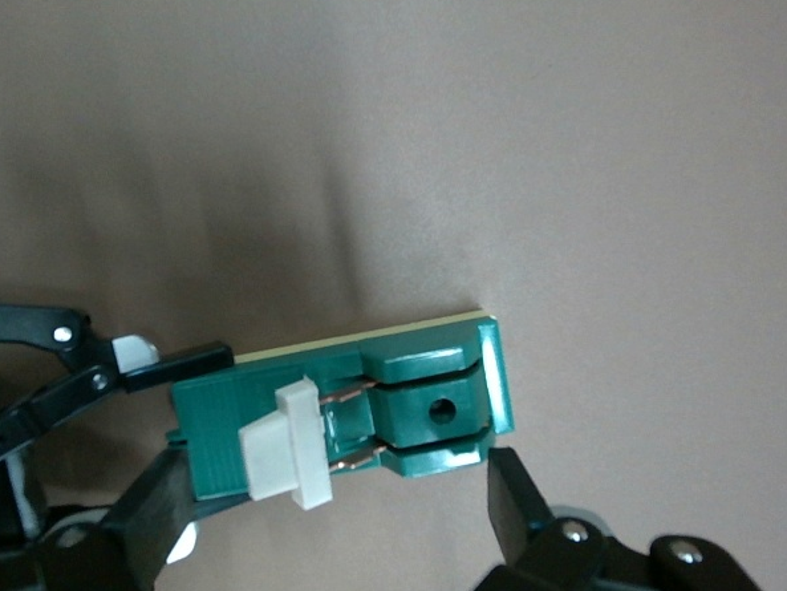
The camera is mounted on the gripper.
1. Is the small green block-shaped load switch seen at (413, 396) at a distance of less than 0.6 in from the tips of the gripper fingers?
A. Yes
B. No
B
